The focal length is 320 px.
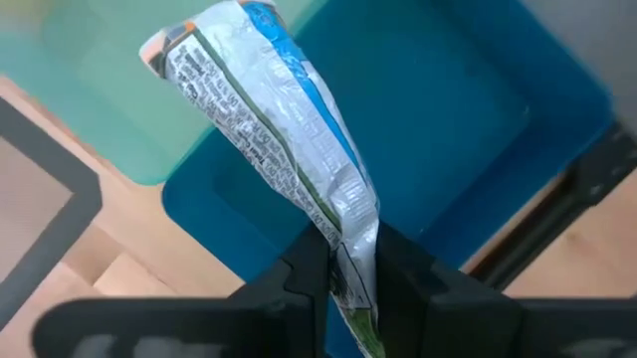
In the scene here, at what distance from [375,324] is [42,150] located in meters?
0.32

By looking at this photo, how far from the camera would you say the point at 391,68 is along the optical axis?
0.27 m

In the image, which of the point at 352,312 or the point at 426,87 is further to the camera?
the point at 426,87

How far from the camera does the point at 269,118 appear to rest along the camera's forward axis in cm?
7.9

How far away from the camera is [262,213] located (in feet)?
0.91

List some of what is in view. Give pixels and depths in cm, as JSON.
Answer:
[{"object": "blue tray", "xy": [449, 129], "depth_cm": 27.0}]

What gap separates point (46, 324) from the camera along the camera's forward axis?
0.03 meters

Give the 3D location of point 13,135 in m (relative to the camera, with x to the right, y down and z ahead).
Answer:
(-0.263, -0.036, 0.273)

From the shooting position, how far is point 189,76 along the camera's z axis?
7.8cm

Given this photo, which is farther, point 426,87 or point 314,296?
point 426,87

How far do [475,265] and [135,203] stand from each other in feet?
1.01

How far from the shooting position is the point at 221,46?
0.253ft

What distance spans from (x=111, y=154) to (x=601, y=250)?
442 millimetres

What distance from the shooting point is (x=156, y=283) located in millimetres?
286

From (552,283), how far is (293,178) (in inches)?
12.55

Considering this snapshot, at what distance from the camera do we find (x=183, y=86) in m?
0.08

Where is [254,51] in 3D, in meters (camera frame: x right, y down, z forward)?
(-0.016, -0.031, 0.079)

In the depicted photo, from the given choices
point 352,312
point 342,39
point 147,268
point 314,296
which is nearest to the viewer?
point 314,296
